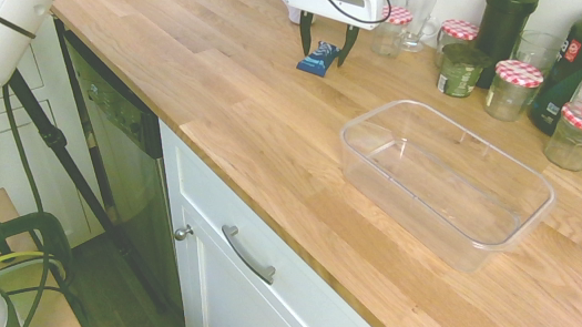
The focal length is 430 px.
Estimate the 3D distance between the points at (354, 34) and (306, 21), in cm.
10.8
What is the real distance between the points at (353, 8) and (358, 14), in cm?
1.7
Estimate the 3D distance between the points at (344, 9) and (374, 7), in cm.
6.4
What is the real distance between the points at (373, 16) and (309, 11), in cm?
14.1
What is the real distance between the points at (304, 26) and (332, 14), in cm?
7.5
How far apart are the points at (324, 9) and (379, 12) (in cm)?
11.1
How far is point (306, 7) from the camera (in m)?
0.88
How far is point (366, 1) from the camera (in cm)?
80.9
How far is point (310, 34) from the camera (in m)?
0.92
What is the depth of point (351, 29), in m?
0.86
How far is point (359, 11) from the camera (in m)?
0.82
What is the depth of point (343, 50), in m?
0.89
